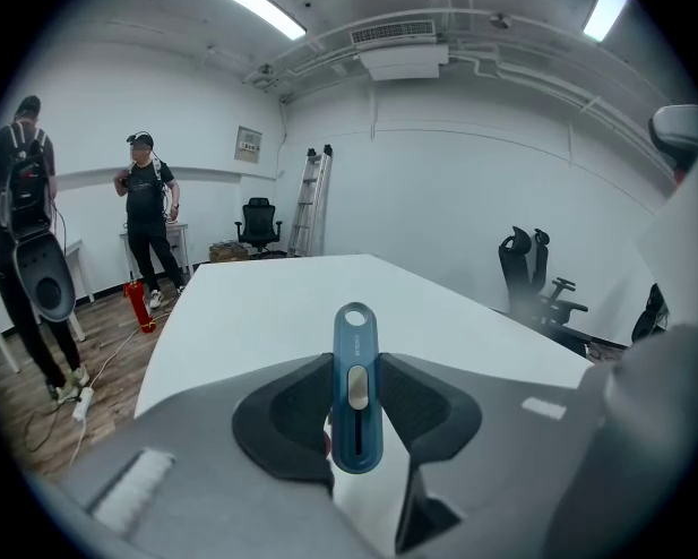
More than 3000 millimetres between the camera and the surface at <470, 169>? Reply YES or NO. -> NO
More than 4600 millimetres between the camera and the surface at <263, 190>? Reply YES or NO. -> NO
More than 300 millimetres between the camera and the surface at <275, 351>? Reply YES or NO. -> NO
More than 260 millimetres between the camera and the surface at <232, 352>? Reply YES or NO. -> NO
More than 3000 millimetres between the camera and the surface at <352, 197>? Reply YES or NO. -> NO
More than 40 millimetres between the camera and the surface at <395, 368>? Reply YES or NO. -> YES
